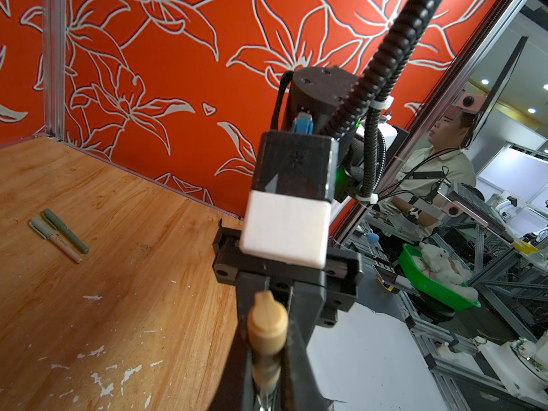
The tan pen cap at column 267, row 327 is at a depth of 0.070m.
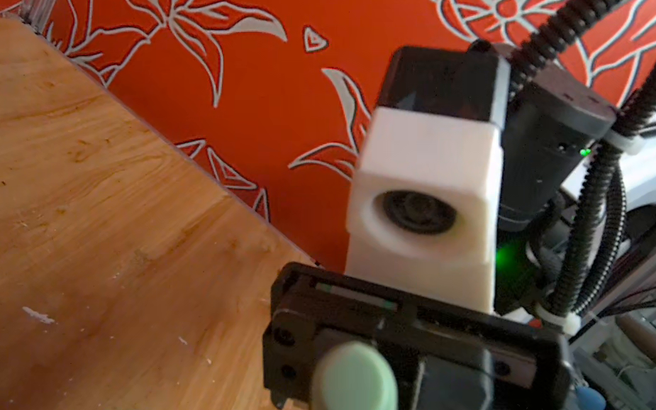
The spot at column 115, row 356 is at a depth of 0.429m.
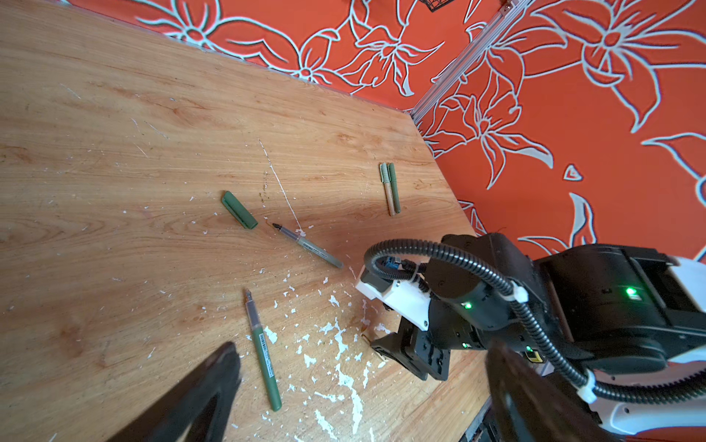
The dark green pen at column 263, row 352 is at a depth of 0.272m.
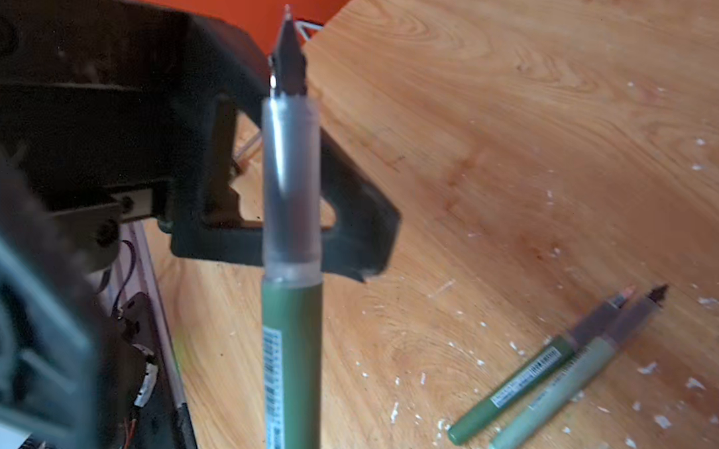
The green pen at column 292, row 352 is at a depth of 0.075m.
